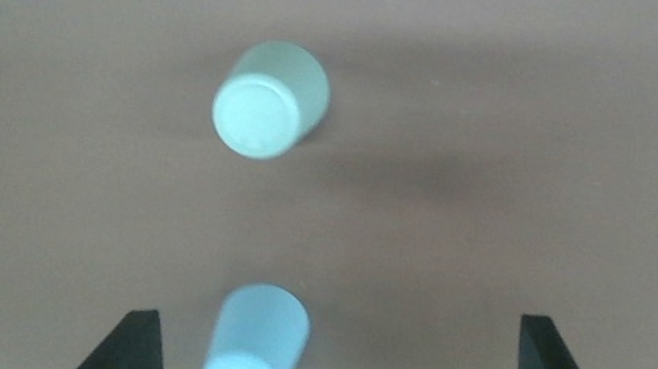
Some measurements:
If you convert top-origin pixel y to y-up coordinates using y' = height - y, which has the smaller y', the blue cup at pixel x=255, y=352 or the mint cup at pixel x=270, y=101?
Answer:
The blue cup.
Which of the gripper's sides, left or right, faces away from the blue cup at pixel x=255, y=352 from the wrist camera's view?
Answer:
Right.
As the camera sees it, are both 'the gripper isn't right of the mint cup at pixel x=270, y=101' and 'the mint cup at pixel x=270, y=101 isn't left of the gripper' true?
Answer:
No.
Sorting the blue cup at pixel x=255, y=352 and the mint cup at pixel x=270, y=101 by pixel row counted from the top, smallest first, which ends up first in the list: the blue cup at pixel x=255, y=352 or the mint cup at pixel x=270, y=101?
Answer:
The mint cup.
